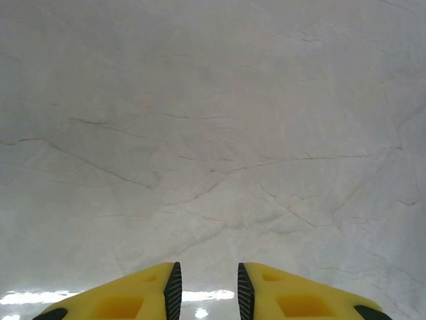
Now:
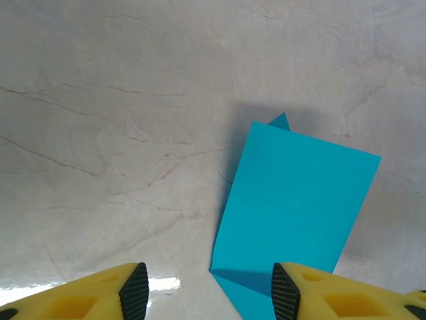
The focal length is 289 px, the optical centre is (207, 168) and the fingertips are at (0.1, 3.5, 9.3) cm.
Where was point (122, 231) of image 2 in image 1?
[173, 237]
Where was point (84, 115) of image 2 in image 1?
[142, 138]
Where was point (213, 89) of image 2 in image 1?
[253, 110]
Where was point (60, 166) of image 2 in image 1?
[123, 181]
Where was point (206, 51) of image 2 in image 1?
[246, 77]
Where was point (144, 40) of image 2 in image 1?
[190, 72]
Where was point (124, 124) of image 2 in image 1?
[174, 144]
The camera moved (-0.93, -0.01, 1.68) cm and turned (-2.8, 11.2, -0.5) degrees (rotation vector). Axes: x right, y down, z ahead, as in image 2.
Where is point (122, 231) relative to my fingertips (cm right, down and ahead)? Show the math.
In image 1: (173, 237)
Lens distortion: small
With the camera's turn undone = (173, 237) rotated by (2.8, -11.2, 0.5) degrees = (114, 224)
Disparity in x = 114 − 122 = -8 px, too small to triangulate
Depth by eye ≈ 14.7 cm
Right of the camera = (x − centre x) × depth ÷ focal length = (122 − 207) × 14.7 ÷ 289 = -4.3 cm
Down from the camera = (y − centre y) × depth ÷ focal length = (231 − 168) × 14.7 ÷ 289 = 3.2 cm
Offset = (right, down, depth) − fingertips = (-4.3, 3.2, 14.7) − (0.1, 3.5, 9.3) = (-4.4, -0.3, 5.4) cm
Between the fingers? no
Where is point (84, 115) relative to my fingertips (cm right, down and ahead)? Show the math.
In image 1: (142, 138)
Lens distortion: small
With the camera's turn undone = (142, 138) rotated by (2.8, -11.2, 0.5) degrees = (79, 120)
Disparity in x = 79 − 84 = -5 px, too small to triangulate
Depth by eye ≈ 13.0 cm
Right of the camera = (x − centre x) × depth ÷ focal length = (84 − 207) × 13.0 ÷ 289 = -5.5 cm
Down from the camera = (y − centre y) × depth ÷ focal length = (115 − 168) × 13.0 ÷ 289 = -2.4 cm
Offset = (right, down, depth) − fingertips = (-5.5, -2.4, 13.0) − (0.1, 3.5, 9.3) = (-5.6, -5.9, 3.7) cm
Between the fingers? no
